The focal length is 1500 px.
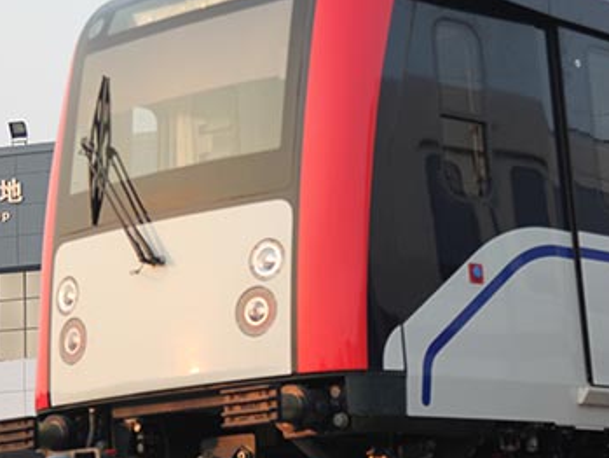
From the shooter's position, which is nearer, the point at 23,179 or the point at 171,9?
the point at 171,9

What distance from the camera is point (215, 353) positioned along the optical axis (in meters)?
7.82

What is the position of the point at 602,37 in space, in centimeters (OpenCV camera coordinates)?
(180, -115, 908)

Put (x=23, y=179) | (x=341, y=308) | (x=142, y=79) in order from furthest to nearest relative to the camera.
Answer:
(x=23, y=179)
(x=142, y=79)
(x=341, y=308)

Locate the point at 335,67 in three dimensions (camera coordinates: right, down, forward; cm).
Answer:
(16, -83, 781)

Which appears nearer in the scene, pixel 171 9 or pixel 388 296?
pixel 388 296

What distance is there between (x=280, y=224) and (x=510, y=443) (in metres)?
1.79

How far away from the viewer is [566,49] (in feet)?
28.9

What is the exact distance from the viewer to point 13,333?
49656mm

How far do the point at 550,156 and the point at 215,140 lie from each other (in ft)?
6.20

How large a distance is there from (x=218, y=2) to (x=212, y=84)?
0.51 metres

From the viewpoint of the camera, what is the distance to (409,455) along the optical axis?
7825 millimetres

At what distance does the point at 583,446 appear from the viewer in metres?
8.77

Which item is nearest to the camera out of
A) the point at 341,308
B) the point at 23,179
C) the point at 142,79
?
the point at 341,308

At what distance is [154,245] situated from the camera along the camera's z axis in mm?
8272

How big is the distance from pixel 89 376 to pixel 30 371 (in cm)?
4166

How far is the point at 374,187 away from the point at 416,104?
1.97 feet

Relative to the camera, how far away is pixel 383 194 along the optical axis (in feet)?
25.0

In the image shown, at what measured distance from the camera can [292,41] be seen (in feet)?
26.5

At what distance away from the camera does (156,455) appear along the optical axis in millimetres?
8708

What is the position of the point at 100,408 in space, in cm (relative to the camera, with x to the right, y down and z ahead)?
(-117, 102, 861)

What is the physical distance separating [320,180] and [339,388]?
106 cm
